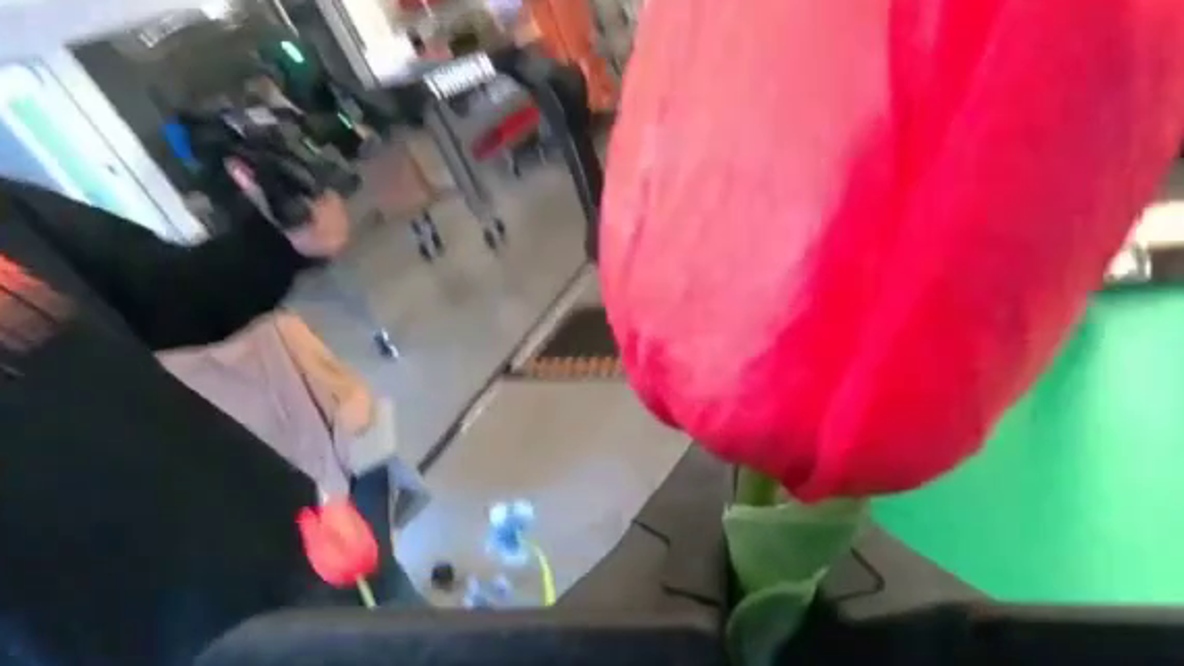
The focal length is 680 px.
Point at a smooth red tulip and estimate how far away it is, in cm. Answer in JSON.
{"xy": [892, 150], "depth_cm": 5.1}
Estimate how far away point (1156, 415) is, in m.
0.64
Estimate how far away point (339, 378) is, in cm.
142.5
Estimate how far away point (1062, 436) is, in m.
0.65
